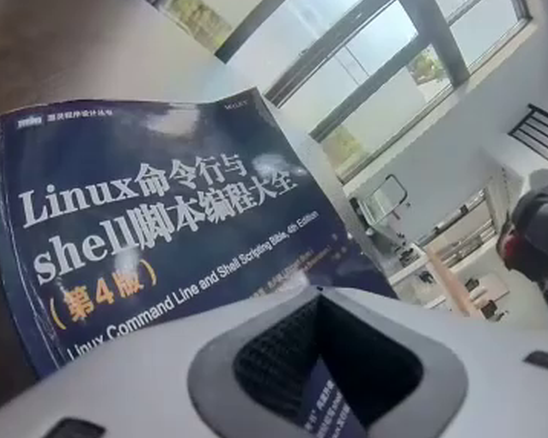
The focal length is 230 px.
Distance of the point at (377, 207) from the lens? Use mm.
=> 3045 mm.
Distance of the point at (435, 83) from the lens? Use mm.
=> 2388 mm.
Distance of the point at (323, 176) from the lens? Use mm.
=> 561 mm.
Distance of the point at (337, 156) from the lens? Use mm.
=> 3244 mm.
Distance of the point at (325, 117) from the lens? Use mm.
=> 2771 mm.
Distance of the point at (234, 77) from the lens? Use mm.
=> 527 mm.
